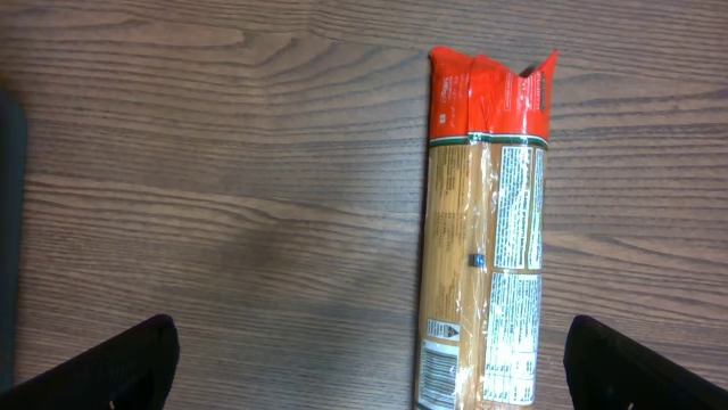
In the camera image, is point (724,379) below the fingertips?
yes

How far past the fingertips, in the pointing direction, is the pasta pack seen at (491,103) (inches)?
6.6 inches

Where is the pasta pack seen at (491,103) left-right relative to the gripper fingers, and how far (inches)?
right 3.1 inches

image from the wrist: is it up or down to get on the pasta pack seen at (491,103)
up

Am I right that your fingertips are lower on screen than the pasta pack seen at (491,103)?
yes

